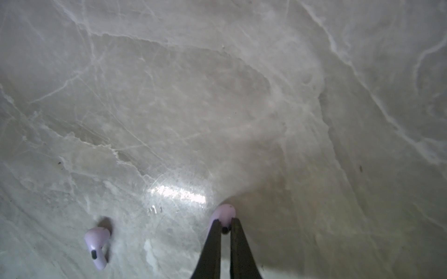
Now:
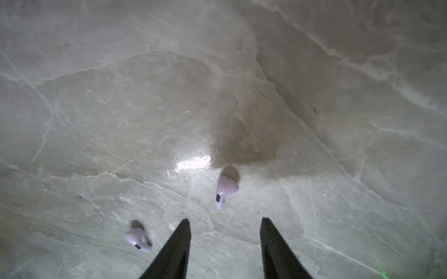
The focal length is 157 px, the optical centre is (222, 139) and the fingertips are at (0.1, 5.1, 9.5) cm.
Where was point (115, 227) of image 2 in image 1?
[76, 218]
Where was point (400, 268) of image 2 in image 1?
out of view
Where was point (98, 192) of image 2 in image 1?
[85, 165]
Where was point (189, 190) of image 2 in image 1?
[192, 205]
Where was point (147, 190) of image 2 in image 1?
[143, 185]
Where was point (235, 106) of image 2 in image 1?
[282, 132]
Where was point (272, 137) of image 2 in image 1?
[309, 180]
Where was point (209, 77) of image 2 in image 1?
[267, 95]
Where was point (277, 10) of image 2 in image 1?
[350, 65]
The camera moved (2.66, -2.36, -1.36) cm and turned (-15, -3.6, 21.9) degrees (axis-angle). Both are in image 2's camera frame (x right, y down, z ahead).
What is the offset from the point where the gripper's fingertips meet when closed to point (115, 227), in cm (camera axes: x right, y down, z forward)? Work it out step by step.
Match in image 1: (76, 218)
Lens distortion: small, but non-square pixels can throw off triangulation
Depth ≈ 16.4 cm
Right of the camera ≈ -11.2 cm
Down from the camera ≈ 8.7 cm
Offset = (right, down, depth) − fingertips = (-11.2, 8.7, 16.4) − (0.1, 5.1, 9.5) = (-11.3, 3.6, 6.9) cm
Is that point where the fingertips would close? no
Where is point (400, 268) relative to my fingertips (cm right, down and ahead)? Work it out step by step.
Match in image 1: out of view, so can't triangulate
Depth ≈ 13.5 cm
Right of the camera ≈ 15.4 cm
Down from the camera ≈ 10.5 cm
Offset = (right, down, depth) − fingertips = (15.4, 10.5, 13.5) − (0.1, 5.1, 9.5) = (15.3, 5.4, 4.0) cm
Is that point where the fingertips would close? no
